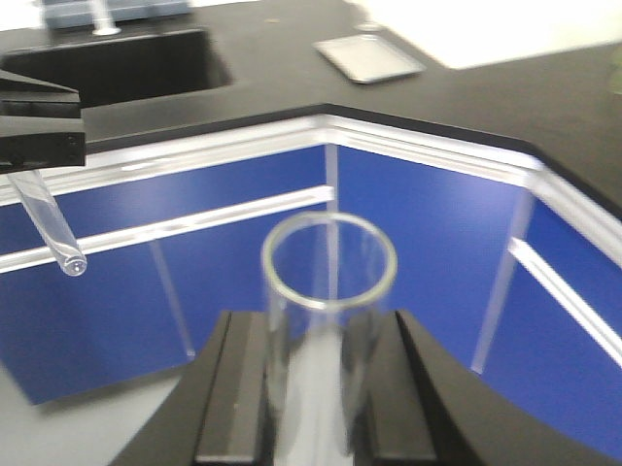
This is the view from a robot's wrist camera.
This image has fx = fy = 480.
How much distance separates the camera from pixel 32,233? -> Around 88.1 cm
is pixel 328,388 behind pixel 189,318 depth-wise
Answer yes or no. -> No
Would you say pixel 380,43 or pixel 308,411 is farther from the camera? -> Pixel 380,43
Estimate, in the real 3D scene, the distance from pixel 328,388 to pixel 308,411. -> Around 0.7 cm
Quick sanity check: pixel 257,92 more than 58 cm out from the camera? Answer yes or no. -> Yes
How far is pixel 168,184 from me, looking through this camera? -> Around 91.6 cm
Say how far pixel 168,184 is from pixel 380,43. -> Around 59.0 cm
